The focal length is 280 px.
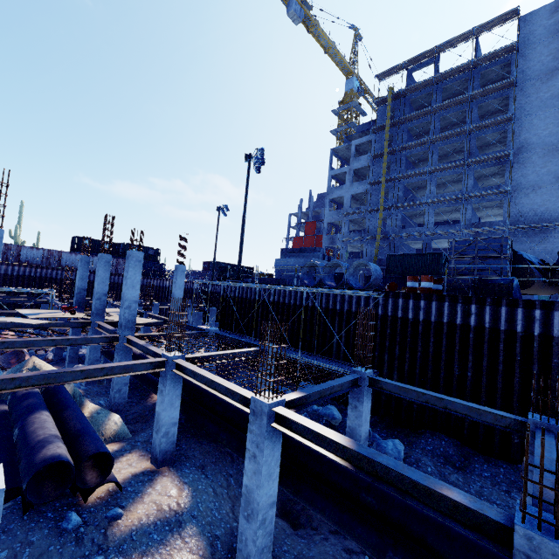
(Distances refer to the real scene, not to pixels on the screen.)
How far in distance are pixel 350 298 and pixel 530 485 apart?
395 inches

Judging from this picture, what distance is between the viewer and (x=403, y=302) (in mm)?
13836

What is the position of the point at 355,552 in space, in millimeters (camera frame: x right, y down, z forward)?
(2169, 7835, 8023)

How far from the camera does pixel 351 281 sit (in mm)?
16703

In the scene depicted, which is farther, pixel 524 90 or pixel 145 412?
pixel 524 90

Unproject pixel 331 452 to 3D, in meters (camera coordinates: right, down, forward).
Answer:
(1.04, 3.47, 5.59)

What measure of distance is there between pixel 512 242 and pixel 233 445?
48.2ft

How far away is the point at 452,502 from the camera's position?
418cm

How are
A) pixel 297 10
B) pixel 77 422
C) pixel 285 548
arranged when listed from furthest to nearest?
pixel 297 10, pixel 77 422, pixel 285 548

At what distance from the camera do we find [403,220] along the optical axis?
130ft

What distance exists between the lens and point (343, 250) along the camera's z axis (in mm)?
43656

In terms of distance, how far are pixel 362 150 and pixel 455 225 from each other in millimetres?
22085

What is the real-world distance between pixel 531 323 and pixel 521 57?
37.2 m

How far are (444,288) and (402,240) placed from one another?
26.5 meters

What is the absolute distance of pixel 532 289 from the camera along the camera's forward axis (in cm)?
1402

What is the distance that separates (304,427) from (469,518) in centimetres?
302

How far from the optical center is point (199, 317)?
27.6 m

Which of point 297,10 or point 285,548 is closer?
point 285,548

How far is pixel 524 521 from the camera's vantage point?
3.49m

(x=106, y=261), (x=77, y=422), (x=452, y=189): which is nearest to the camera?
(x=77, y=422)

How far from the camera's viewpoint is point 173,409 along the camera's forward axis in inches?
398

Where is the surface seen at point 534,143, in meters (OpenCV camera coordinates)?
(26.73, -14.26, 29.34)
